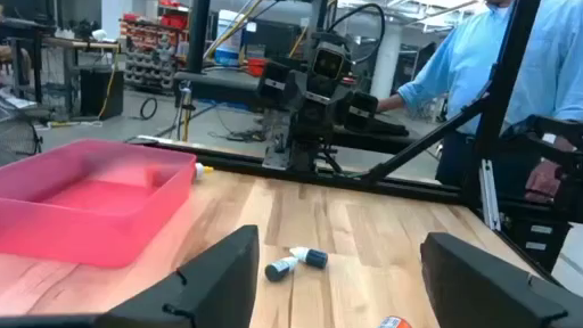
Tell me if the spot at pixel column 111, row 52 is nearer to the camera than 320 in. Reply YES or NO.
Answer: YES
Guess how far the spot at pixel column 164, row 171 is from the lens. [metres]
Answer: 0.588 m
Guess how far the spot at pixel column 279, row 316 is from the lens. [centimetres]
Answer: 36.1 cm
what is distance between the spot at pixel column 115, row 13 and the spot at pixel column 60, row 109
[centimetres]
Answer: 129.4 cm
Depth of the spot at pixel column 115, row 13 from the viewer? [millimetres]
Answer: 4161 mm
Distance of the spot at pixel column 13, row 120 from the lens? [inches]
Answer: 89.1 in
